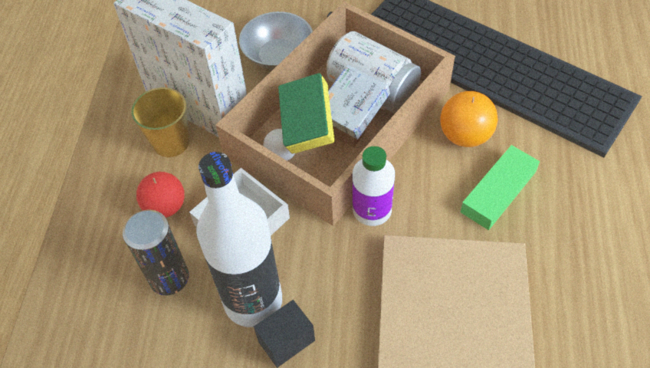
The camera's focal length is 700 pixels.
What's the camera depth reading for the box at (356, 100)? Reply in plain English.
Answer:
The box at (356, 100) appears at a camera distance of 98.1 centimeters.
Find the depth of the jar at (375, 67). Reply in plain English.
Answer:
The distance from the camera to the jar at (375, 67) is 101.0 centimeters.
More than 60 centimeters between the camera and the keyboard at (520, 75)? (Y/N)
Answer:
Y
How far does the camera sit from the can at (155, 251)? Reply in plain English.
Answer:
From the lens, the can at (155, 251) is about 81.5 centimeters away.
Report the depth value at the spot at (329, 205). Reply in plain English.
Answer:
The camera is separated from the spot at (329, 205) by 92.0 centimeters.
